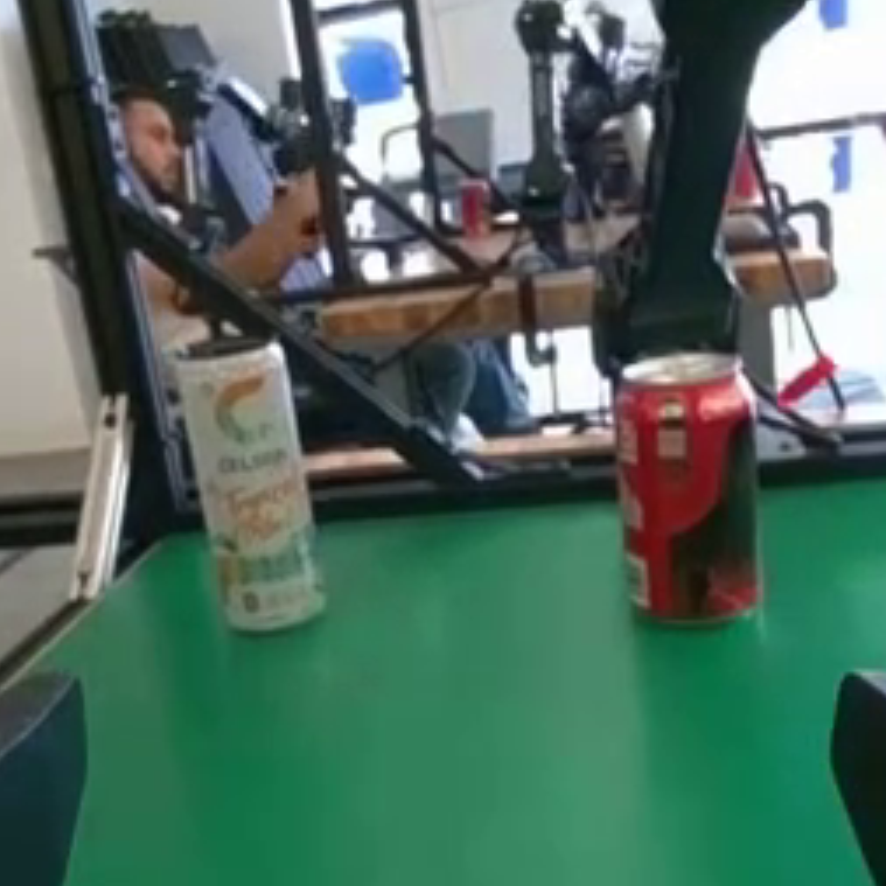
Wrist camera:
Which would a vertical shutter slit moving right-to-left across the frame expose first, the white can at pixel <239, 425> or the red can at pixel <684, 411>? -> The red can
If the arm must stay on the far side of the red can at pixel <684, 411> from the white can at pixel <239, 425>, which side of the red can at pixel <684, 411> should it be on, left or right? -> Right
